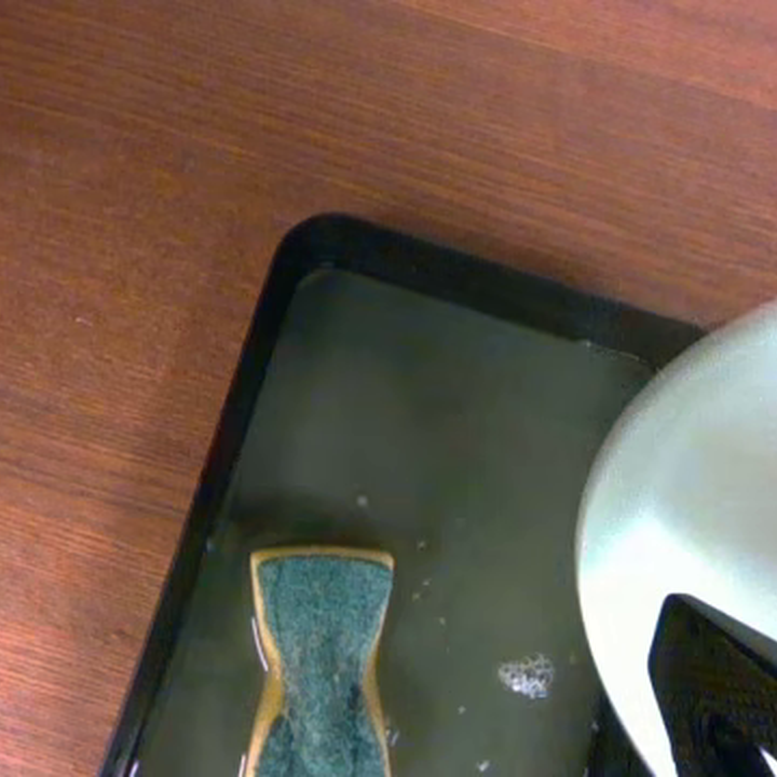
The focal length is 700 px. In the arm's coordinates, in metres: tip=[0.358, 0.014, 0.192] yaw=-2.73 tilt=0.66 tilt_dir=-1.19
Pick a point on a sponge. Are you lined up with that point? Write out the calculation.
Sponge: at (322, 661)
Spot straight below the gripper: (297, 573)
Offset right in the image ~ 0.010 m
Offset up in the image ~ -0.032 m
Image right, in the arm's axes = (cos(yaw), sin(yaw)) = (cos(-2.73), sin(-2.73)) = (-0.916, -0.400)
Image up, in the arm's axes = (-sin(yaw), cos(yaw)) = (0.400, -0.916)
Move = offset right * image right + offset up * image up = 0.010 * (-0.916, -0.400) + (-0.032) * (0.400, -0.916) = (-0.022, 0.025) m
New position = tip + move = (0.358, 0.014) + (-0.022, 0.025) = (0.336, 0.039) m
Distance to move = sqrt((-0.022)**2 + 0.025**2) = 0.033 m
Lined up (within 0.02 m)? 0.033 >= 0.02, so no
